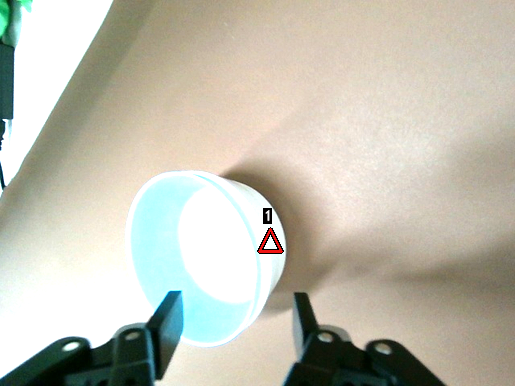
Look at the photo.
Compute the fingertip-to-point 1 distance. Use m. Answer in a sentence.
The straight-line distance between the gripper tips and point 1 is 0.060 m.
